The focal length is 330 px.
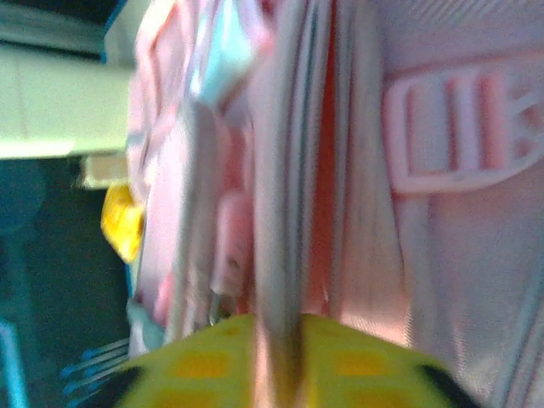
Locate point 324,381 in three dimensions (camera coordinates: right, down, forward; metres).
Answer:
(0.009, 0.031, 0.059)

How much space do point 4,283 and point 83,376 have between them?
245 millimetres

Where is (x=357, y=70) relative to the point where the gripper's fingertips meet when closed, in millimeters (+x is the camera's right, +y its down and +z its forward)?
(25, -77, 11)

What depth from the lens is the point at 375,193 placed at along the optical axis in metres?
0.10

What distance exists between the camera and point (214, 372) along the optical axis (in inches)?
2.50

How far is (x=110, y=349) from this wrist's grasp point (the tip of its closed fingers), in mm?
757

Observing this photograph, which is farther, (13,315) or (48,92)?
(13,315)

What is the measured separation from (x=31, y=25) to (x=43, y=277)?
45.7cm

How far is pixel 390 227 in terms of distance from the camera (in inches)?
3.96

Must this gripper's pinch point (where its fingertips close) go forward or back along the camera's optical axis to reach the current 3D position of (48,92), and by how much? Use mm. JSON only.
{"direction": "forward", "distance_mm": 312}

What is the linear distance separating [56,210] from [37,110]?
0.975 ft

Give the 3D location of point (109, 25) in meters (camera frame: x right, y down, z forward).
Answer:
(-0.298, -0.330, 0.598)

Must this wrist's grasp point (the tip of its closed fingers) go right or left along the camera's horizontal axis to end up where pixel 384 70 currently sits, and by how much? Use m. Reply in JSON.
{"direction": "right", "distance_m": 0.033}

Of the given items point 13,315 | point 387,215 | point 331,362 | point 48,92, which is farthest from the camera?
point 13,315

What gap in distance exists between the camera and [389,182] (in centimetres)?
10.2

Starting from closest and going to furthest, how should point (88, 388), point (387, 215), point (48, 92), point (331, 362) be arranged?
1. point (331, 362)
2. point (387, 215)
3. point (48, 92)
4. point (88, 388)

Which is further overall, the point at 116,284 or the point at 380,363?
the point at 116,284

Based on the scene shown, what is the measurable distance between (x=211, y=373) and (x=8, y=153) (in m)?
0.47

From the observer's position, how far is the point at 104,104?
44.6cm

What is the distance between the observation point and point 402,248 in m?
0.10

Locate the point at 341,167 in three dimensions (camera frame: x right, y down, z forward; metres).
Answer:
(0.022, -0.013, 0.106)

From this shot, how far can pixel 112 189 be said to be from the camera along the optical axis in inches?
20.72

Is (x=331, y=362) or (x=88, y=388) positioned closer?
(x=331, y=362)

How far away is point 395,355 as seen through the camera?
0.220 ft

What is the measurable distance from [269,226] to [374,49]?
0.07m

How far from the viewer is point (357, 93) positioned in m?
0.10

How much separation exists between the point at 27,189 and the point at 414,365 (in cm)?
72.9
